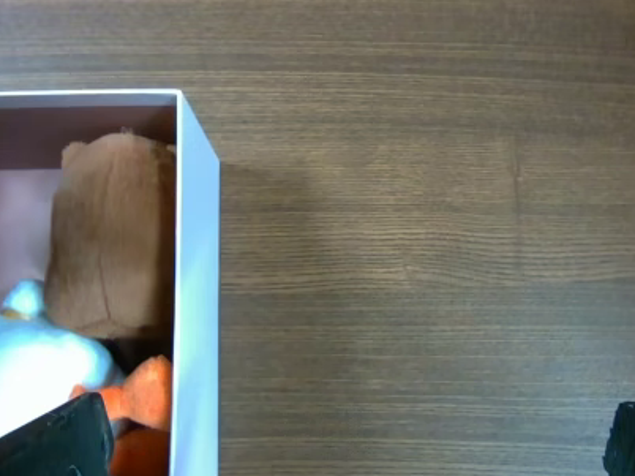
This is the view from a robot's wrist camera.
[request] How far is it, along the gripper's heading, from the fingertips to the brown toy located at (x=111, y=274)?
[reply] Close to 13.6 centimeters.
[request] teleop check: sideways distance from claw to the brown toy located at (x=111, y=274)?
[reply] Something like 12.0 centimeters left.
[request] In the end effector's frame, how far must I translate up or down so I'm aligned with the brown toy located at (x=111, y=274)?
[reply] Move 4.5 centimeters down.
